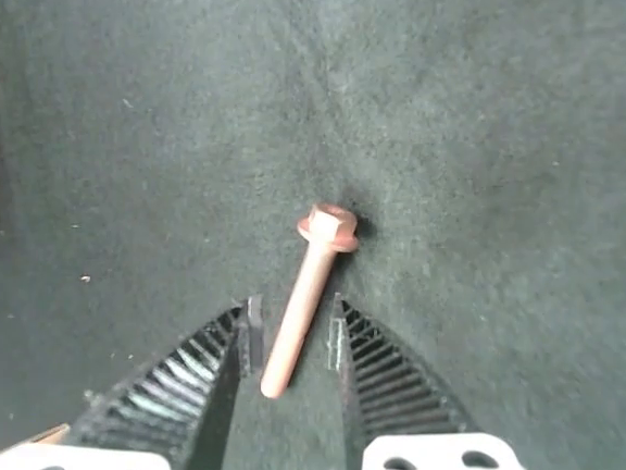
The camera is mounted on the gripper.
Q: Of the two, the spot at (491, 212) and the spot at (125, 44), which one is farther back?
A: spot at (125, 44)
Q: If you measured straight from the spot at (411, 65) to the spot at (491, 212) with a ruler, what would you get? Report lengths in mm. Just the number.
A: 55
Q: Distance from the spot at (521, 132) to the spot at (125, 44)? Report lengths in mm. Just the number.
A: 167
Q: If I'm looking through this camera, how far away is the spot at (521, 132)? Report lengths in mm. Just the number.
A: 155
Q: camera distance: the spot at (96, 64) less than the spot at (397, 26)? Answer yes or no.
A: no
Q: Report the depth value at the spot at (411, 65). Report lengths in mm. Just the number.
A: 164
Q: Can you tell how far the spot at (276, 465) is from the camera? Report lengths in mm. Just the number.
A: 217
